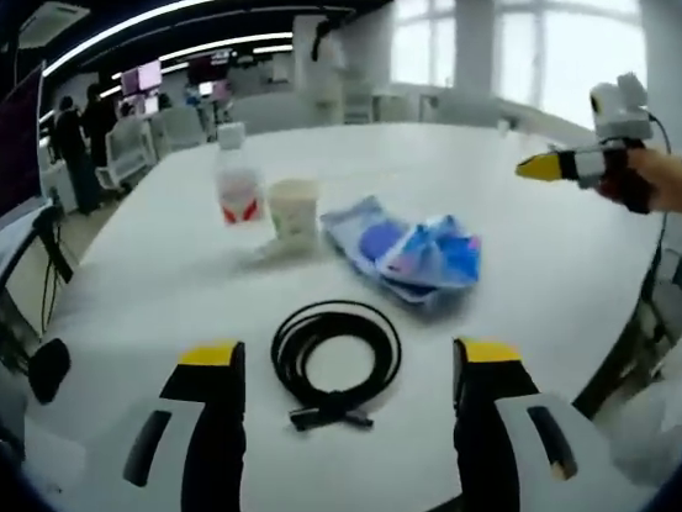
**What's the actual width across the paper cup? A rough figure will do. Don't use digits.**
six centimetres

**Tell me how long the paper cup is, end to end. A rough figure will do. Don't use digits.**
eight centimetres

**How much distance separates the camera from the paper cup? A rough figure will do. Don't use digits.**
thirty-two centimetres

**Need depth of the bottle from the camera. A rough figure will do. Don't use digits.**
twenty-eight centimetres

